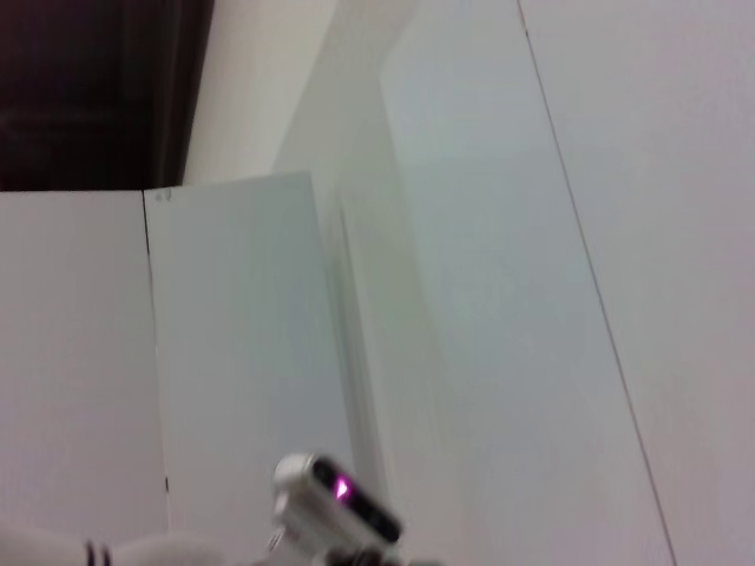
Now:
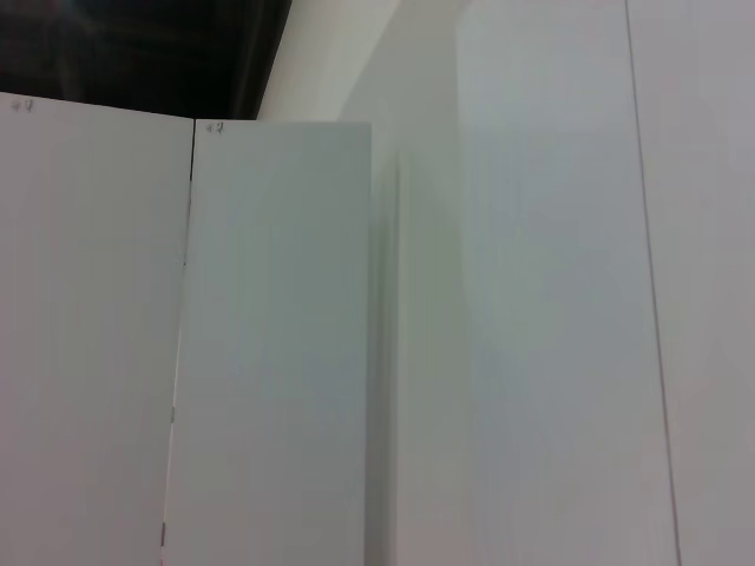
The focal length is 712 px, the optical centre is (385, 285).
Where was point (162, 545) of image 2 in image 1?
out of view
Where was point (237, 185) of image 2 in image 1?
[193, 246]
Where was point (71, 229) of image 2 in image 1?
[39, 311]
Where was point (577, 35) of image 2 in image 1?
[487, 76]
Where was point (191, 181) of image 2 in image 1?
[149, 248]
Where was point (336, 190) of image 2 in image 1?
[287, 237]
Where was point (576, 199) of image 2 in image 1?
[510, 211]
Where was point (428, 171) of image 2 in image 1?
[372, 207]
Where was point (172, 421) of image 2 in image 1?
[165, 478]
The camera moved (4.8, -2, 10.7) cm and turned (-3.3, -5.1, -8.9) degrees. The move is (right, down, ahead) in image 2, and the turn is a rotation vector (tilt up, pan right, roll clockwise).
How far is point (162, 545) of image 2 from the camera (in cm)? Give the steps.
Match in image 1: out of view, so can't triangulate
Estimated depth ≈ 124.9 cm
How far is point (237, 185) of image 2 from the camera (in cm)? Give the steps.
Match in image 1: (193, 246)
Lens distortion: small
Without the rotation = (193, 246) rotated by (3.3, 5.1, 8.9) degrees = (270, 182)
Disparity in x = 270 - 237 = 33 px
Pixels from centre = 270 - 385 = -115 px
Depth = (focal length · move right - pixels from centre · move ahead) / disparity = (712 · 4.8 - (-115) · 10.7) / 33 = (3417.6 - (-1230.5)) / 33 = 4648.1 / 33 = 140.9 cm
